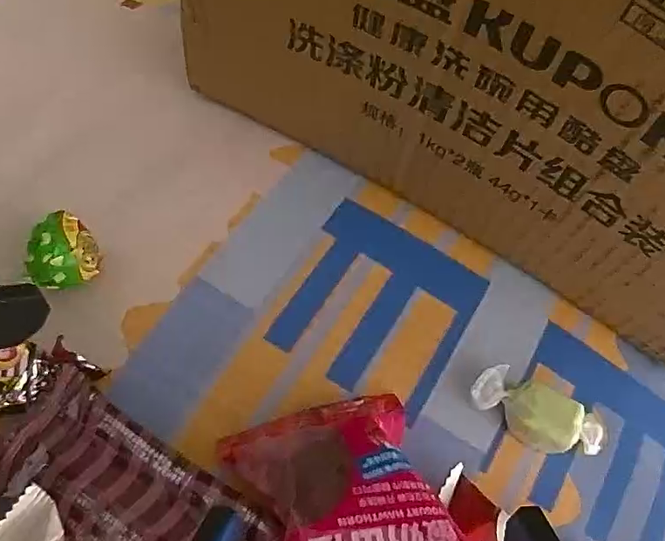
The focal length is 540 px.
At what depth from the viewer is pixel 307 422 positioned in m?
0.146

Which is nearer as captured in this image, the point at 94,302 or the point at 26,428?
the point at 26,428

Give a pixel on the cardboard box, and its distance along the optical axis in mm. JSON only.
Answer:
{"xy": [541, 31], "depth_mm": 114}

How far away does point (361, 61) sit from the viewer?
156mm

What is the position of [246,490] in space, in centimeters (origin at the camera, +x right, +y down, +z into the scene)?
(-2.6, 6.2, 14.3)

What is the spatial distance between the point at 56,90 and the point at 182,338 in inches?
5.76

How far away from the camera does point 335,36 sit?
15.3 centimetres

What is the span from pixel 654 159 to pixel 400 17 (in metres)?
0.076

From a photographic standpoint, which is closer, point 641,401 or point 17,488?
point 17,488

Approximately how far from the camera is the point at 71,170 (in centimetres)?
19.7

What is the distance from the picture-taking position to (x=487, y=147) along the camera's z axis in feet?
0.505

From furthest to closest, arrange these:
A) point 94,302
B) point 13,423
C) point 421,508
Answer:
1. point 94,302
2. point 13,423
3. point 421,508

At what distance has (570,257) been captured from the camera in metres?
0.168

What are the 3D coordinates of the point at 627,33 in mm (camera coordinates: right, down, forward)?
(64, -57, 100)

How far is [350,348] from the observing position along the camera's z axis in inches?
6.71

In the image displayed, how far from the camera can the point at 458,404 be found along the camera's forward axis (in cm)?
16.4

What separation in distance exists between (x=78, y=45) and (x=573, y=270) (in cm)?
25.0

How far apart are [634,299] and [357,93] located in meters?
0.114
